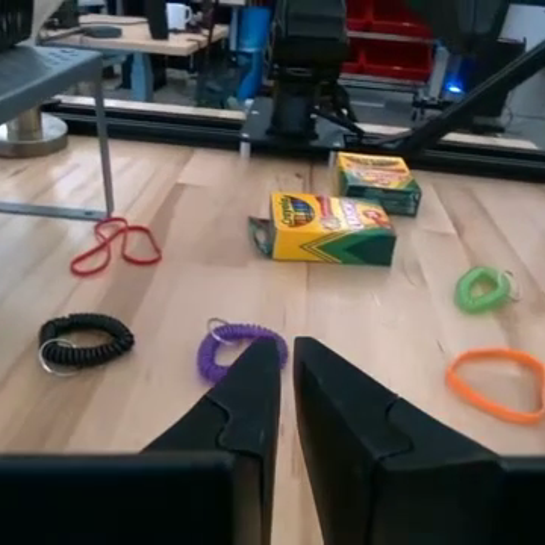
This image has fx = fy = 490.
Which side edge of the image, left or right, would the black coil at x=82, y=356 reach first if pushed sideways along the shortest route out? -> left
If the camera swivels sideways, in which direction, left or right, does the black coil at x=82, y=356 get centred before it is lost? -> left
